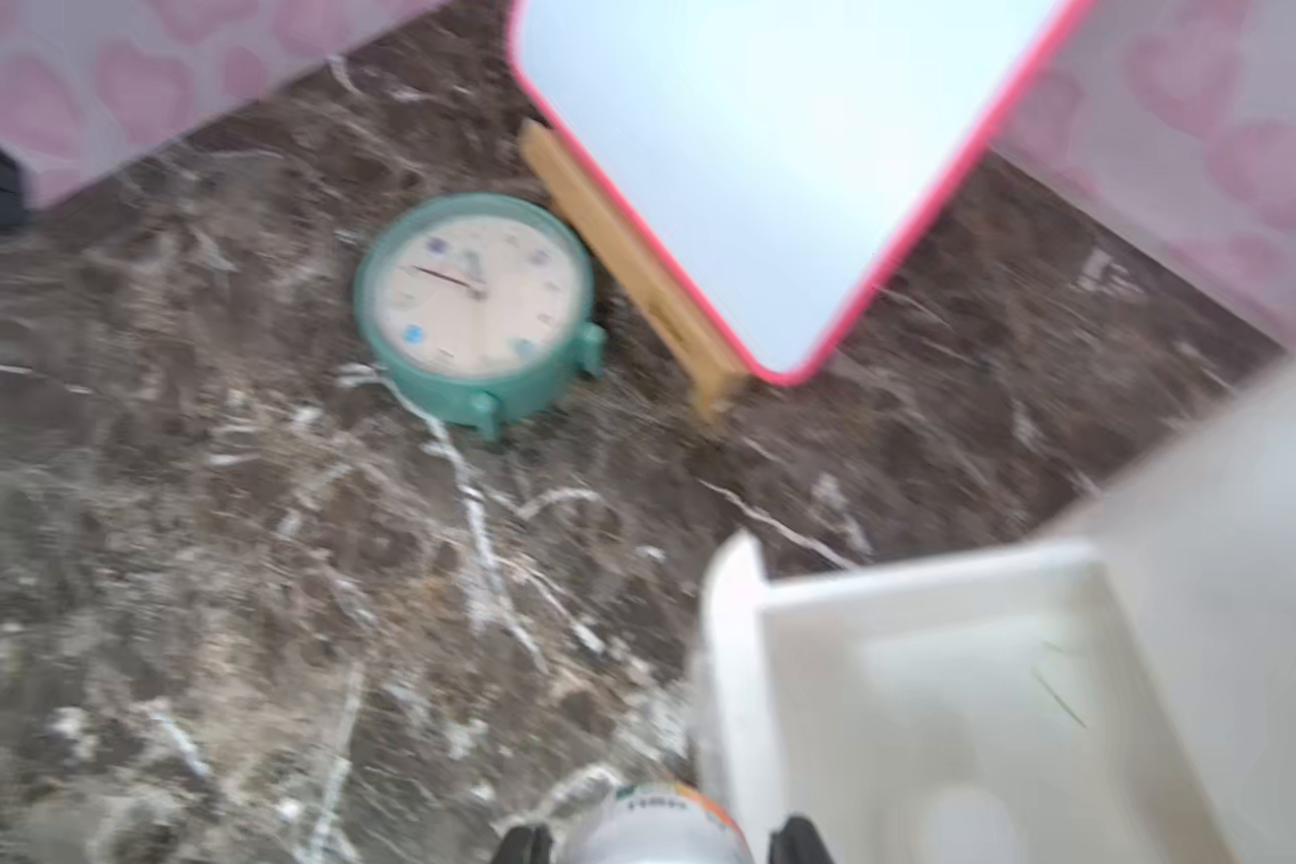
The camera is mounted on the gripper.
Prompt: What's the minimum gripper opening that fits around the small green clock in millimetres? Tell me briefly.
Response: Best guess: 124 mm.

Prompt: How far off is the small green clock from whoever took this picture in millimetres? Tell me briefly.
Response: Its depth is about 379 mm.

